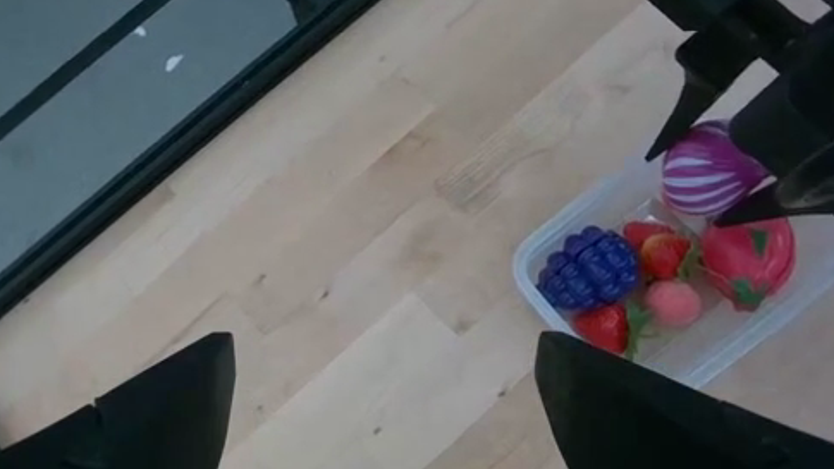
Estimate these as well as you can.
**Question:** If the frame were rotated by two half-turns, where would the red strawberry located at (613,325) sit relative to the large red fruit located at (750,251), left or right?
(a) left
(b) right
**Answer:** (a)

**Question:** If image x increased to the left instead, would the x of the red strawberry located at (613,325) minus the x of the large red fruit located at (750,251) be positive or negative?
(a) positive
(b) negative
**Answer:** (a)

